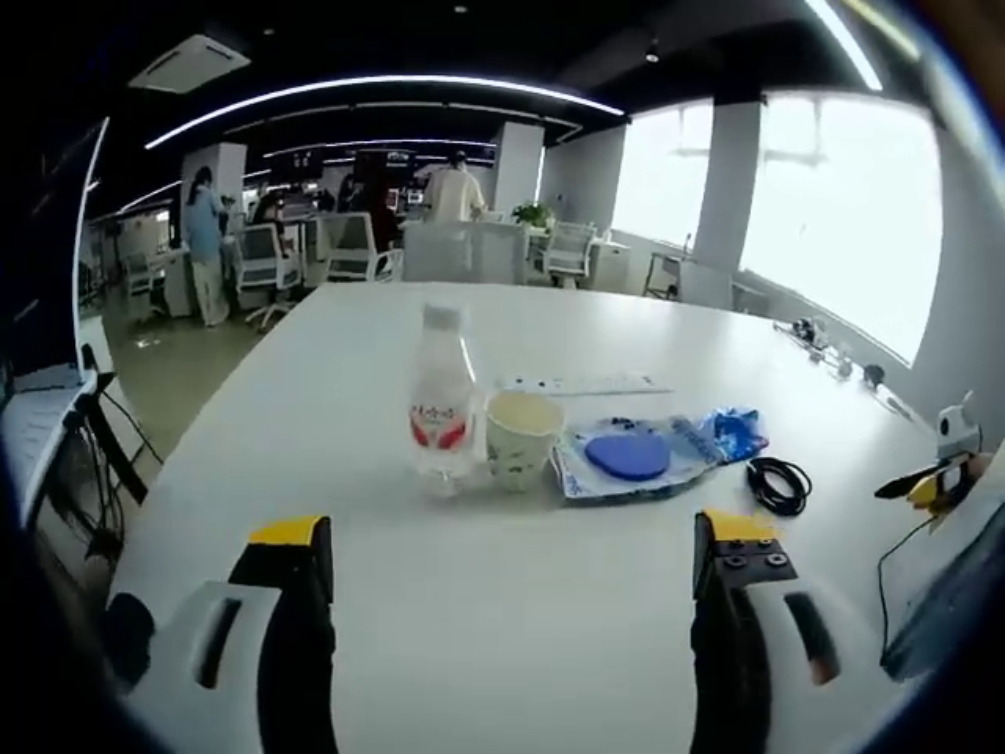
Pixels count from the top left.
> Is it untrue that the paper cup is not left of the blue packet @ (730, 431)?
Options: no | yes
yes
> If a strip of tape covers one side edge of the picture far enough to hide the blue packet @ (730, 431) but not the paper cup, which edge is it on: left or right?
Options: left | right
right
